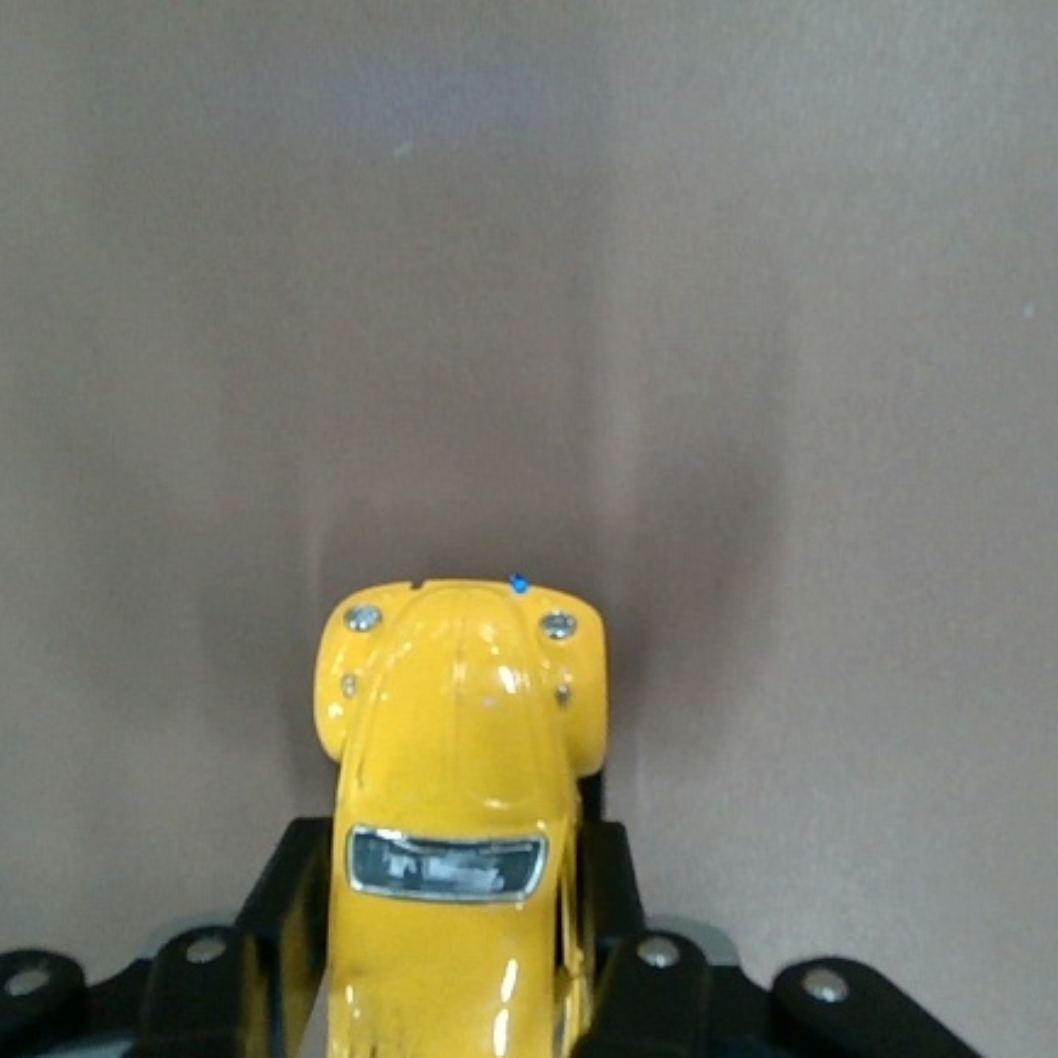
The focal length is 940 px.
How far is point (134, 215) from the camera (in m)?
0.15
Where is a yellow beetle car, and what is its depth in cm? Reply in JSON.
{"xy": [456, 687], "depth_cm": 14.1}
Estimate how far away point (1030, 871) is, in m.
0.16
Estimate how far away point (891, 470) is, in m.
0.15
